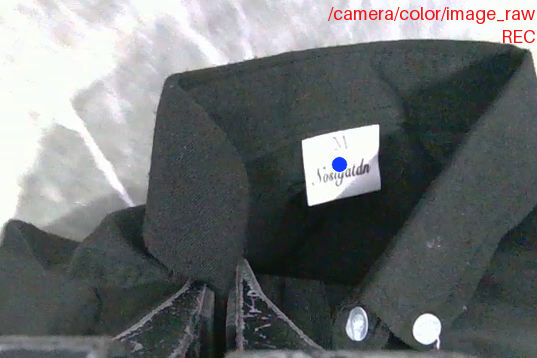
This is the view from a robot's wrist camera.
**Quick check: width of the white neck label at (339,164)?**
31 millimeters

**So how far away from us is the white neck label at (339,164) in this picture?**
173 millimeters

